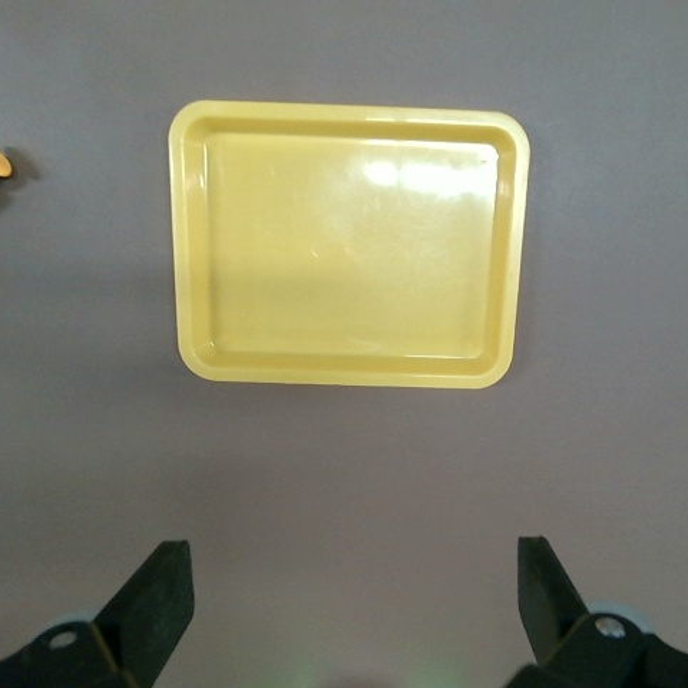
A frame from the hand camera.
[request] The yellow tray — how wide is it in reality, in centimetres?
[reply] 33.3
[request] At what distance from the camera does the yellow tray appear, in centimetres?
[reply] 55.4
